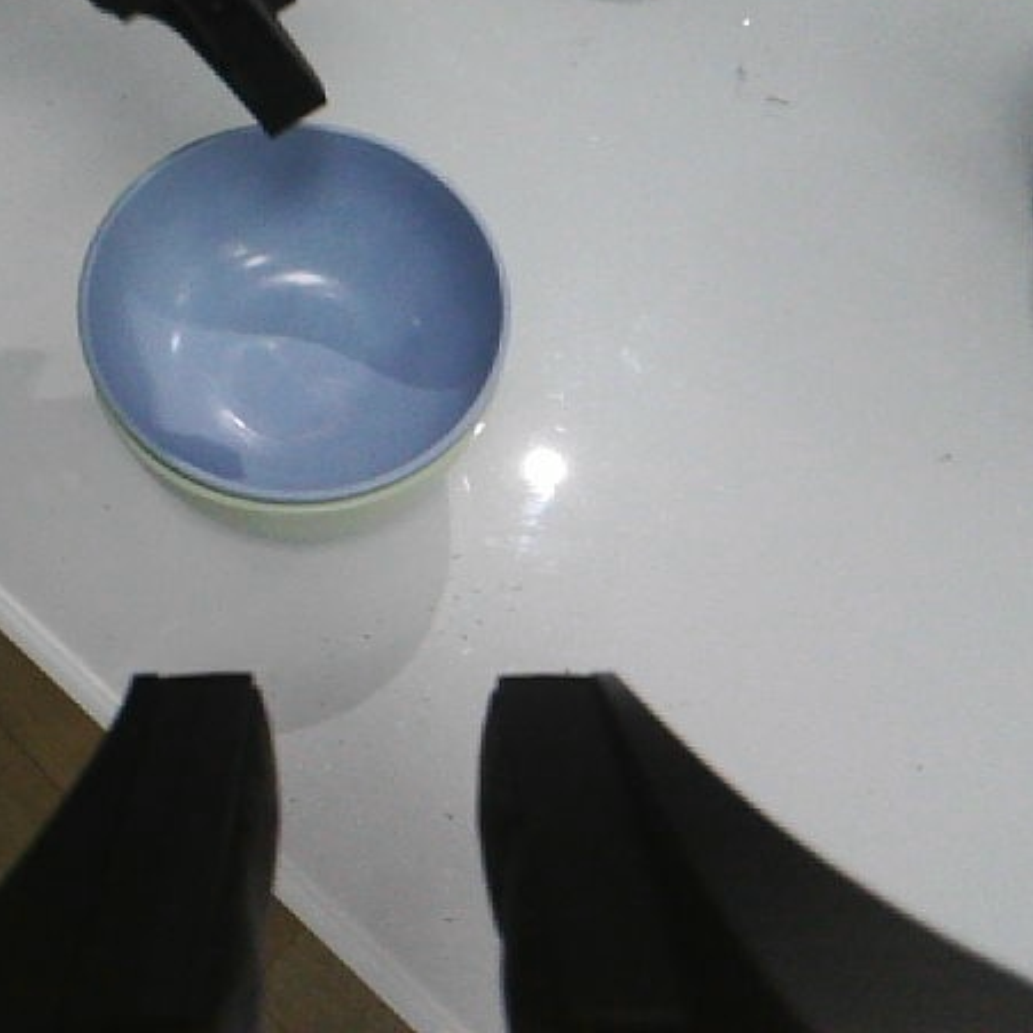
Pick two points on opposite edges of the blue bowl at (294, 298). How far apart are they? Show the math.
Real size ≈ 13.3 cm
Edge pixels: (81, 314), (505, 314)
Apparent size = 505 - 81 = 424 px
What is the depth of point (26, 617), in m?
0.375
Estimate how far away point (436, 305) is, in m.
0.394
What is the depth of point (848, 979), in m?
0.069
